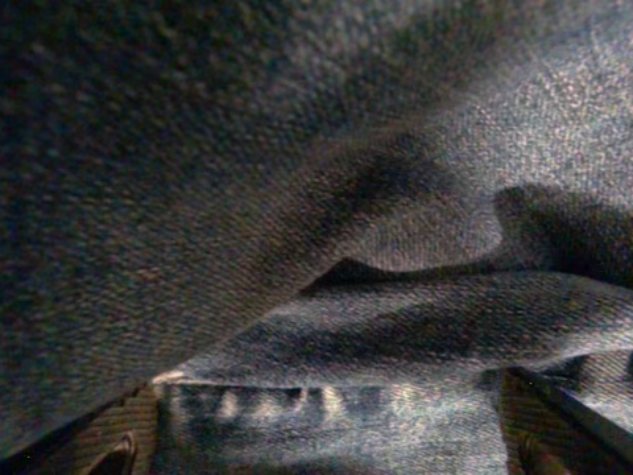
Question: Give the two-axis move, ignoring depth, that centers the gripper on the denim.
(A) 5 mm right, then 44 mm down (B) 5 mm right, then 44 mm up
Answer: B

